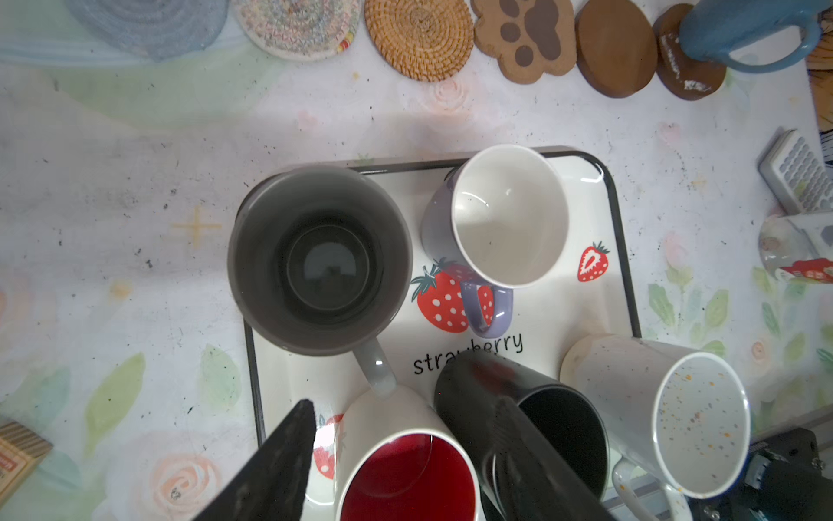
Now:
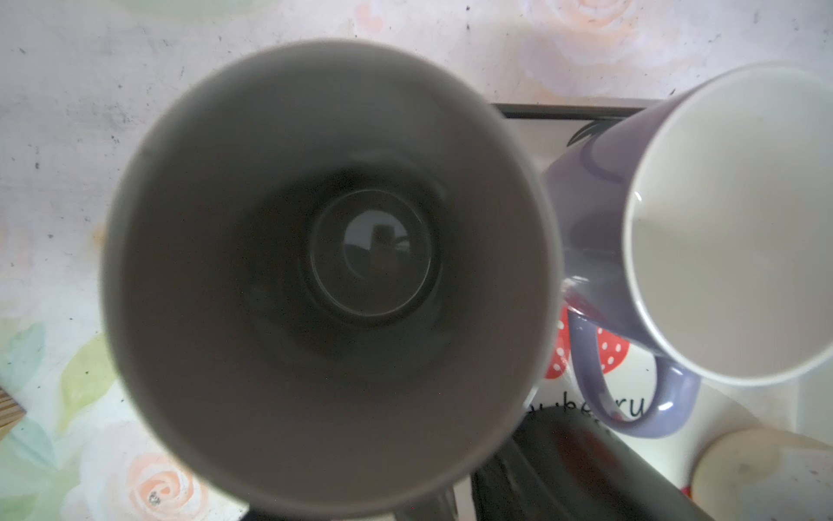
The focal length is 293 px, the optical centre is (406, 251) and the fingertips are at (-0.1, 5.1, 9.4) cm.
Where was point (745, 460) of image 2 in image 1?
[577, 354]
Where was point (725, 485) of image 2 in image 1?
[570, 372]
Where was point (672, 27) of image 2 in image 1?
[492, 109]
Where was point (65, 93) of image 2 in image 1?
[84, 187]
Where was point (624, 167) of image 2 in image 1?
[450, 198]
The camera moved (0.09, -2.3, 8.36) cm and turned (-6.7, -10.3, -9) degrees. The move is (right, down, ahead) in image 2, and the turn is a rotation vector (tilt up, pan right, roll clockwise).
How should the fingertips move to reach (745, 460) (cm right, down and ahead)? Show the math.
Match in image 1: (577, 354)
Lens distortion: small
With the camera's turn undone = (577, 354) rotated by (6.7, 10.3, 9) degrees = (629, 359)
Parallax in x = 629 - 745 = -116 px
Pixels from centre = 629 - 406 = 223 px
Depth = (focal length * move right - pixels from centre * move ahead) / parallax = (293 * 0.09 - 223 * 8.36) / (-116) = (26.37 - 1864.28) / (-116) = -1837.91 / (-116) = 15.8 cm
Right of the camera ~ 18.3 cm
Down from the camera ~ 10.6 cm
From the fingertips = (right, down, depth) - fingertips = (18.3, 10.6, 15.8) - (-0.1, 5.1, 9.4) = (18.4, 5.5, 6.4) cm
Between the fingers? no
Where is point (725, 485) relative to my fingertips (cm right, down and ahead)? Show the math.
Match in image 1: (570, 372)
Lens distortion: small
With the camera's turn undone = (570, 372) rotated by (6.7, 10.3, 9) degrees = (616, 375)
Parallax in y = 375 - 485 = -110 px
Pixels from centre = 375 - 251 = 124 px
Depth = (focal length * move down - pixels from centre * move ahead) / parallax = (293 * (-2.3) - 124 * 8.36) / (-110) = (-673.9 - 1036.64) / (-110) = -1710.54 / (-110) = 15.6 cm
Right of the camera ~ 17.0 cm
Down from the camera ~ 11.7 cm
From the fingertips = (right, down, depth) - fingertips = (17.0, 11.7, 15.6) - (-0.1, 5.1, 9.4) = (17.1, 6.6, 6.2) cm
Between the fingers? no
